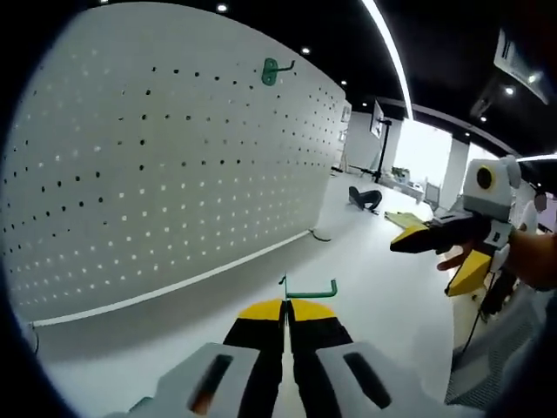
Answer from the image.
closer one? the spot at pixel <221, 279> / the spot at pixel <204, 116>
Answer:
the spot at pixel <204, 116>
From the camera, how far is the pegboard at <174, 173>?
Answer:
17.6 centimeters
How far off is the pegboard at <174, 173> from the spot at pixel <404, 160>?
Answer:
532.8 centimeters
